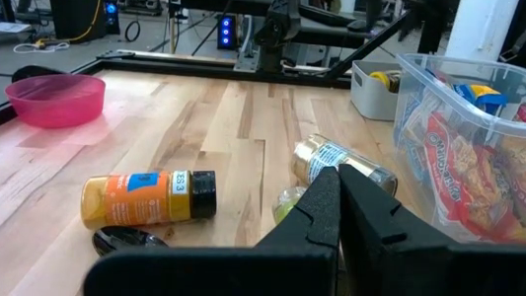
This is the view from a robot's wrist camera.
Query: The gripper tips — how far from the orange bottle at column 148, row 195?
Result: Approx. 9.0 in
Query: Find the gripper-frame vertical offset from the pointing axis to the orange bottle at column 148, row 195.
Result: Down by 4.0 in
